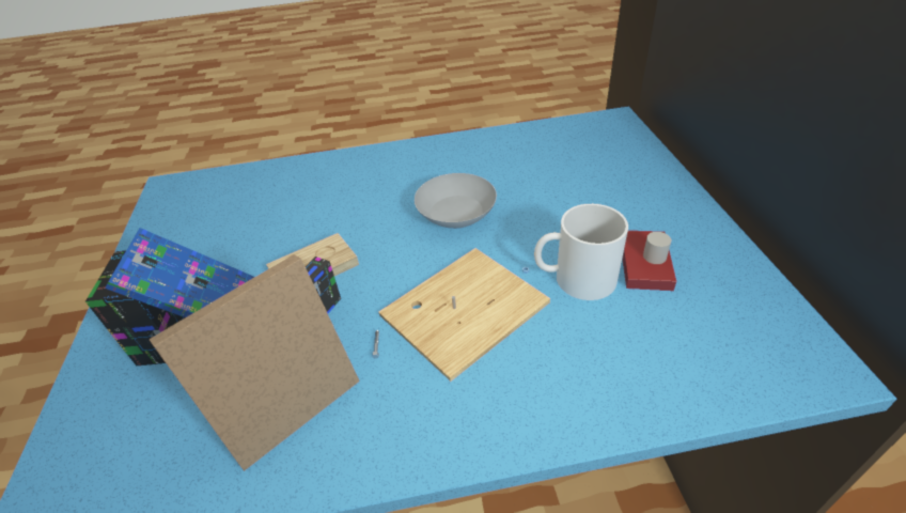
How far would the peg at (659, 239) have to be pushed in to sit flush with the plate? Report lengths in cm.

4

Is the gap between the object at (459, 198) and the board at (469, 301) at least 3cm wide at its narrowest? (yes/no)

yes

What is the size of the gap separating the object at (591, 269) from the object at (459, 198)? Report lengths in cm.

14

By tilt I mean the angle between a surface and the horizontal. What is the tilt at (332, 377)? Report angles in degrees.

74

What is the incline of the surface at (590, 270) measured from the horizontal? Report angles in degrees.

90

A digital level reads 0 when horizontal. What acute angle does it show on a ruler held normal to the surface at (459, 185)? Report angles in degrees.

40

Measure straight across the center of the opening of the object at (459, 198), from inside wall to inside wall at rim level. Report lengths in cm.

14

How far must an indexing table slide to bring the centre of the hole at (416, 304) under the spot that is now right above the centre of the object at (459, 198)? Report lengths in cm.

23

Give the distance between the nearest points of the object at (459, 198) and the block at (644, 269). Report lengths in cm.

21

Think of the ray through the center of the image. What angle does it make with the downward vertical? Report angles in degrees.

47

